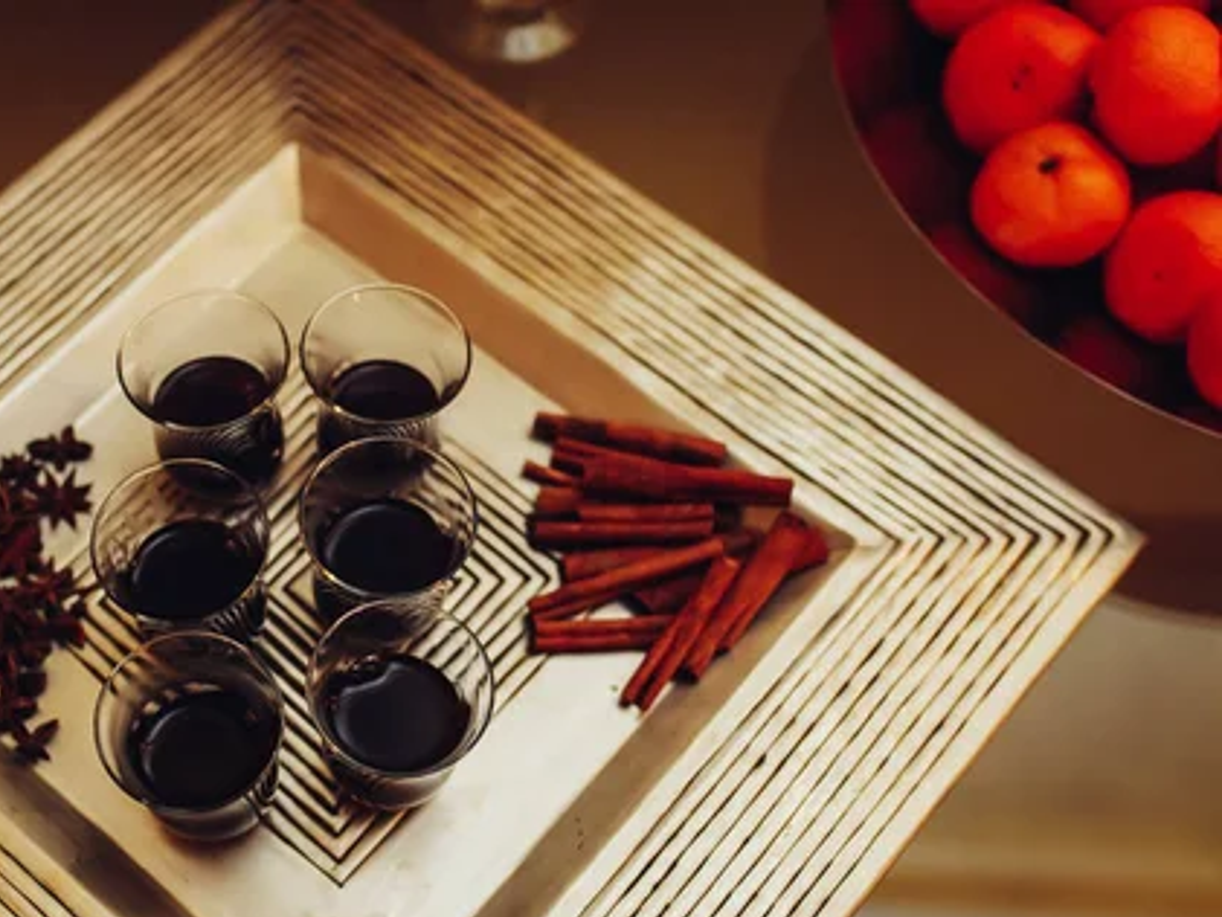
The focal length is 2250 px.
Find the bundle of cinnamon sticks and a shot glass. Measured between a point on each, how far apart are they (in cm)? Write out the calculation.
Bundle of cinnamon sticks: pixel (657, 547), depth ≈ 66.2 cm
Shot glass: pixel (193, 732), depth ≈ 62.5 cm
Difference in the image plane ≈ 14.4 cm
Depth difference = 66.2 - 62.5 = 3.7 cm
Straight-line distance = sqrt(difference in the image plane^2 + depth difference^2) = sqrt(14.4^2 + 3.7^2) = 14.9 cm
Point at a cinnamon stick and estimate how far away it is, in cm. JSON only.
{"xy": [680, 480], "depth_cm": 66.0}
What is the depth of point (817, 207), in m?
0.720
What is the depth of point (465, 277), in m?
0.697
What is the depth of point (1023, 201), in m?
0.634
